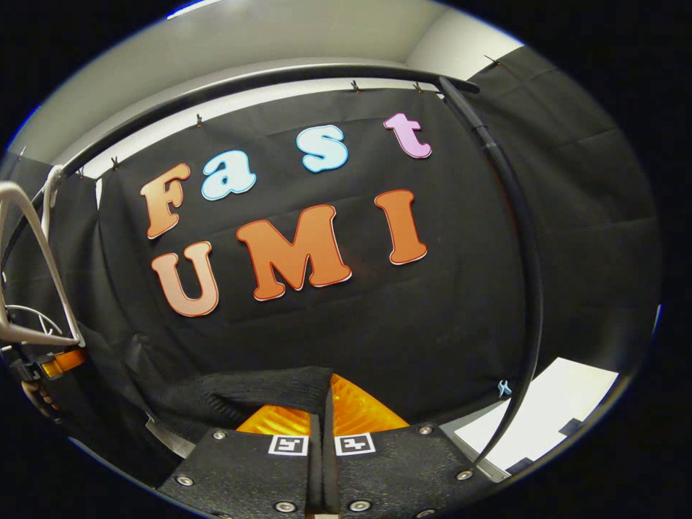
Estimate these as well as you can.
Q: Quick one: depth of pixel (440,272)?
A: Around 0.882m.
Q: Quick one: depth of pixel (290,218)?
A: Around 0.786m.
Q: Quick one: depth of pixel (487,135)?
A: Around 0.921m.
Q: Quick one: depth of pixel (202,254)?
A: Around 0.764m.
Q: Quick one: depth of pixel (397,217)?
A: Around 0.853m.
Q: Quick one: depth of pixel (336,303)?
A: Around 0.827m.
